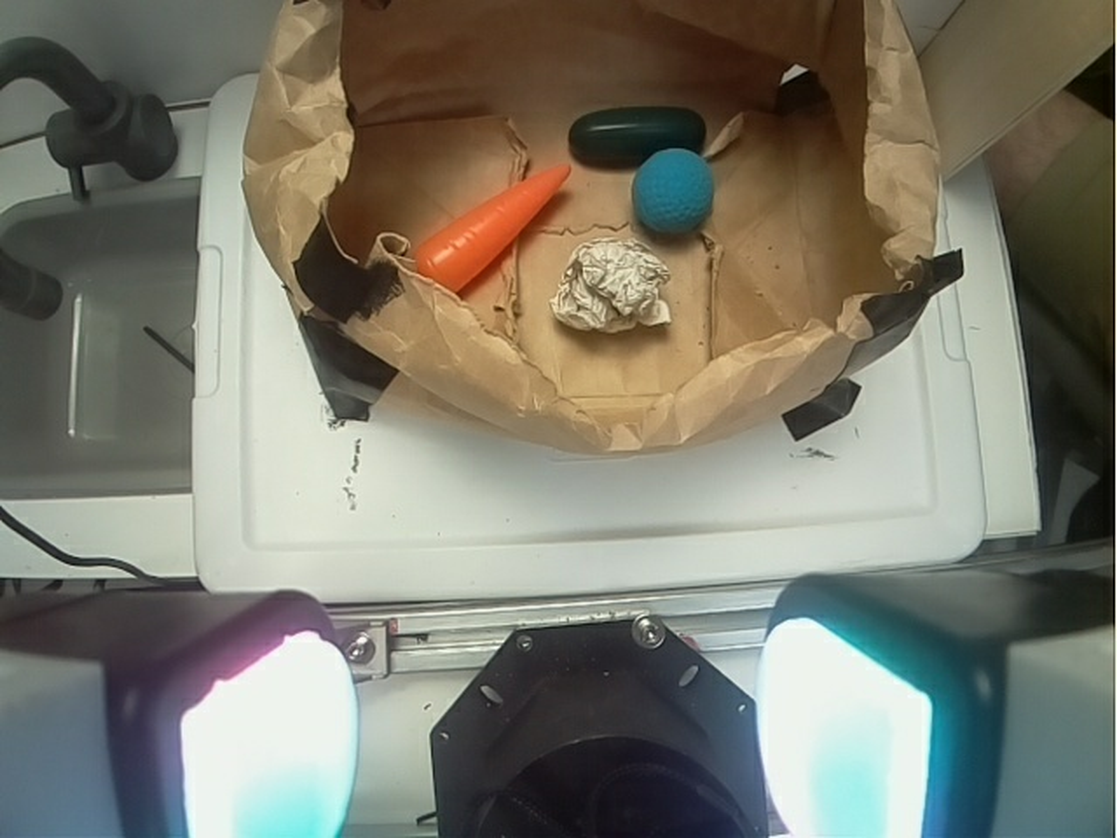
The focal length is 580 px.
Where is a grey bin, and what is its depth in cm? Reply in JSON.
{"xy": [88, 348], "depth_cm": 37.2}
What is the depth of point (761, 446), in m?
0.281
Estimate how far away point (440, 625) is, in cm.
27.3
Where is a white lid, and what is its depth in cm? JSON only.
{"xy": [578, 507], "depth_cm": 28.0}
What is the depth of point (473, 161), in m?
0.296
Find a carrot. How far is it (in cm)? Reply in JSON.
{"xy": [493, 231], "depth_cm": 27.5}
